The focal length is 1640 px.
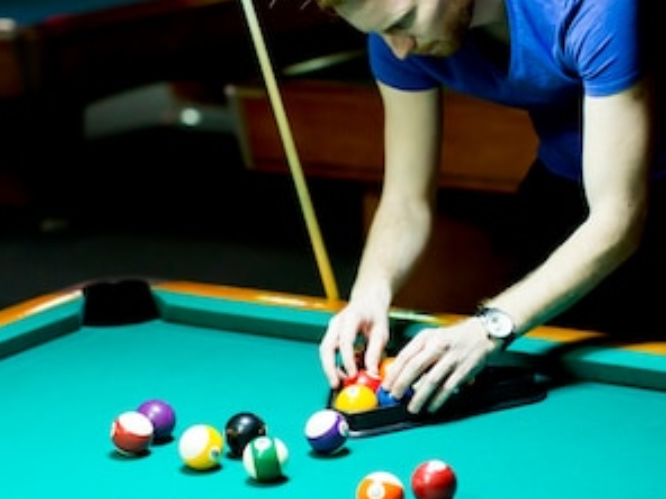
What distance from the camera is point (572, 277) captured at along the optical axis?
2148 millimetres

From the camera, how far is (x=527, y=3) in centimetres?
221

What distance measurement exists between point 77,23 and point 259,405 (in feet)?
9.70

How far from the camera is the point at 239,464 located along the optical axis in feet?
6.12

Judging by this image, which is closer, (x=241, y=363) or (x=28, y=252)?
(x=241, y=363)

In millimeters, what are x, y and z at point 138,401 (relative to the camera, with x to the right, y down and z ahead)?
(-250, 195, 2101)

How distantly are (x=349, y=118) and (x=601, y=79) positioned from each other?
1803 mm

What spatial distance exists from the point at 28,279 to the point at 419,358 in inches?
120

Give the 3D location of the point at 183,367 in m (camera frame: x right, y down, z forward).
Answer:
(-0.20, 0.16, 2.24)

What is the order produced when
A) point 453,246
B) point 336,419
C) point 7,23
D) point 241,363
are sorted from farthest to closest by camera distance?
point 7,23
point 453,246
point 241,363
point 336,419

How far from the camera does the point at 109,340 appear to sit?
2388mm

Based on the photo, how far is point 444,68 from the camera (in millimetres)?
2352

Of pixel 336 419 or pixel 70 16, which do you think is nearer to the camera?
pixel 336 419

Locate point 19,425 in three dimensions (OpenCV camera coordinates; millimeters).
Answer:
(-389, 219, 2026)

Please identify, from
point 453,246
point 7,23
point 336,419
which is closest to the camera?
point 336,419

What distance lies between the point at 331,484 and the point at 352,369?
32 centimetres

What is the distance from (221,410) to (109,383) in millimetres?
212

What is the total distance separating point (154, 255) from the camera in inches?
201

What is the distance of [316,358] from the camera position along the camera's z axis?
2.27 m

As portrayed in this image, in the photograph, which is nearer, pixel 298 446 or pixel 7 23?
pixel 298 446

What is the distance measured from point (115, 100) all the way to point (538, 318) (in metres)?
5.89

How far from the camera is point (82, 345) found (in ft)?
7.79

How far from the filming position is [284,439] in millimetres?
1935
